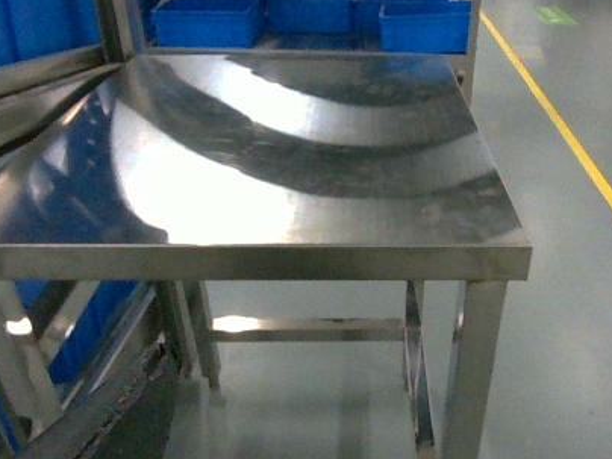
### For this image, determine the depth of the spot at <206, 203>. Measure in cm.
60.6

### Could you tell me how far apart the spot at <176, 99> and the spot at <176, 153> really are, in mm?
200

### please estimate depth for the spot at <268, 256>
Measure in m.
0.535

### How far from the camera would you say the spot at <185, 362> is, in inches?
56.3

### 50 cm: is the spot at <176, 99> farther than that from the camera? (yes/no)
yes

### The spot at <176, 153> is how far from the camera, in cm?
71.6

